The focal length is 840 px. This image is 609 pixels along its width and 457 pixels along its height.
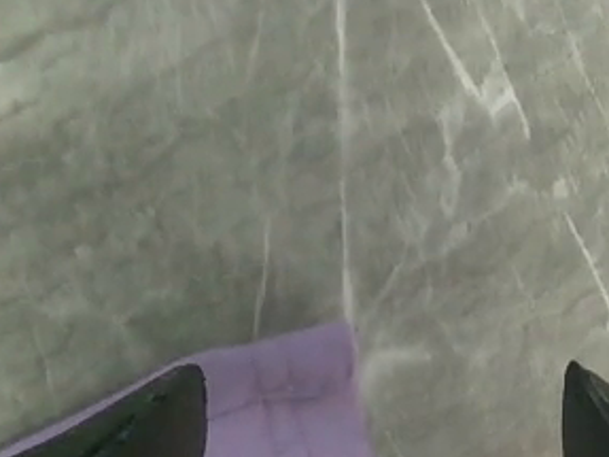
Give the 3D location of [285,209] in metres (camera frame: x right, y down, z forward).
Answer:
(-0.004, -0.004, 0.179)

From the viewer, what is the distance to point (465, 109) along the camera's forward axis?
195 mm

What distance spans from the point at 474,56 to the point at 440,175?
29mm

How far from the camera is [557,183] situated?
0.686 ft

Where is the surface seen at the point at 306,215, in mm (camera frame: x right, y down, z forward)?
(1, -3, 181)

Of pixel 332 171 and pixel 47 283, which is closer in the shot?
pixel 47 283

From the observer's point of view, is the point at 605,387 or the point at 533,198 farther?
the point at 533,198

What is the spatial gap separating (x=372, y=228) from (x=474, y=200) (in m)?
0.028

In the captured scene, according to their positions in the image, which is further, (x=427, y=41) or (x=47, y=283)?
(x=427, y=41)

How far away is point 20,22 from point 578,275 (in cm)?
14.5

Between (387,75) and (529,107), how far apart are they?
4.1 cm

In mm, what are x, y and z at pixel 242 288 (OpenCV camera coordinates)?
(-12, 13, 177)

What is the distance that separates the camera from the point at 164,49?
0.165 metres

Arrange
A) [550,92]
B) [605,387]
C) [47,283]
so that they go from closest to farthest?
[605,387], [47,283], [550,92]

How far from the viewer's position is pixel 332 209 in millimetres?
183

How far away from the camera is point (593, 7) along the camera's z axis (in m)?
0.207

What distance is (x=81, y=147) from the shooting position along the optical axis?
6.33 inches

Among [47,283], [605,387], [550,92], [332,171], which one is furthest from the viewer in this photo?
[550,92]

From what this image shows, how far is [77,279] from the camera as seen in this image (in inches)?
6.41

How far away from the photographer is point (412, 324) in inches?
7.70

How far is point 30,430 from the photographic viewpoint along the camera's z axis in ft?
0.533

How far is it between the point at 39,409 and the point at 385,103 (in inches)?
3.72

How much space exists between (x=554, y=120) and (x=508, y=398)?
0.072 metres
